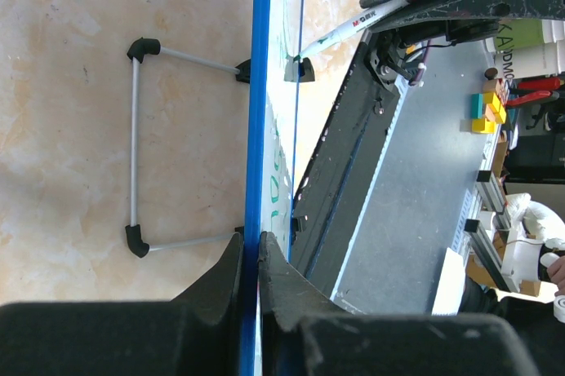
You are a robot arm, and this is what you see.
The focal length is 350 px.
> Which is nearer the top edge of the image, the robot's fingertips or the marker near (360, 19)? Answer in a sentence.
The marker near (360, 19) is nearer the top of the image than the robot's fingertips.
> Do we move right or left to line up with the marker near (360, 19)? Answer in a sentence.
With the gripper as reference, the marker near (360, 19) sits to the right.
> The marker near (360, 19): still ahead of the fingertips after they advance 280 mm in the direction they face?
no
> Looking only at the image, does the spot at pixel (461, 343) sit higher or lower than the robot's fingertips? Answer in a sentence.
The spot at pixel (461, 343) is lower in the image.
